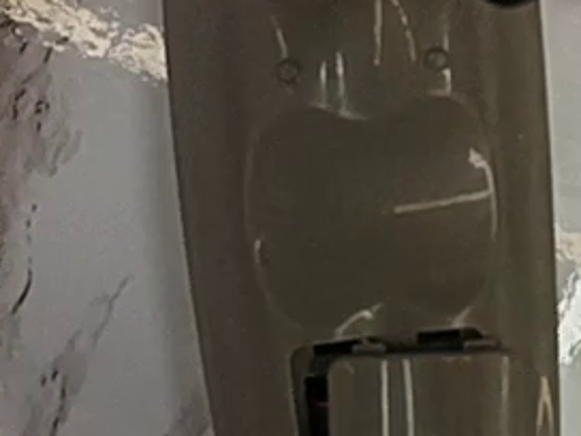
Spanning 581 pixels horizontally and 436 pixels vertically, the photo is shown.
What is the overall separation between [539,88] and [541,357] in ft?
0.116

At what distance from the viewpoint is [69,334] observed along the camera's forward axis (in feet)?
0.362

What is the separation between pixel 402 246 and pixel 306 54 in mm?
25

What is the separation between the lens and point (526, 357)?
0.088m

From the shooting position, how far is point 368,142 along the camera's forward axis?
0.082 meters

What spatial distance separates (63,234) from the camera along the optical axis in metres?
0.109

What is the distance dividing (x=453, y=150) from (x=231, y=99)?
0.027 m

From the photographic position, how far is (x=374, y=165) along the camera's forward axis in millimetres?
82

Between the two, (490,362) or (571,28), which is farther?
(571,28)

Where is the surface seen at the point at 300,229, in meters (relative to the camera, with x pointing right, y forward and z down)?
(0.001, 0.084, 0.001)

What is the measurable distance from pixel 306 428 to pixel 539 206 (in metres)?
0.040

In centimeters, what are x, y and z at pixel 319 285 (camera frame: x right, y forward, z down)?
(0.3, 8.4, 0.8)

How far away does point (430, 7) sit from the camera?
0.266 ft

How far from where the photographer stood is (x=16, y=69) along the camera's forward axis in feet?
0.347

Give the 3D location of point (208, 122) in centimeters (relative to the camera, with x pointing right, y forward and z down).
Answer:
(-1.0, 8.7, -1.1)

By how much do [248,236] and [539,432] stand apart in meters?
0.047

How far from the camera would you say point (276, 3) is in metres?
0.082

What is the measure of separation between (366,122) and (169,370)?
0.053m

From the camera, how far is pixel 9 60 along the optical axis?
10.6 cm
